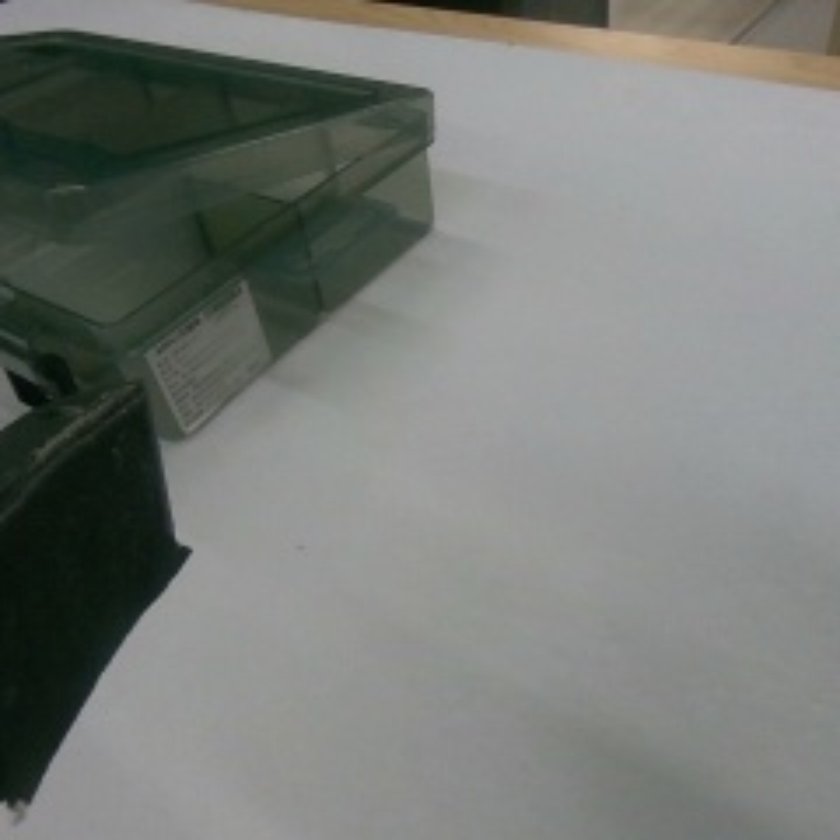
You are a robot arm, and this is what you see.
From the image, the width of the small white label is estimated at 3cm.
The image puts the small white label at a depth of 20cm.
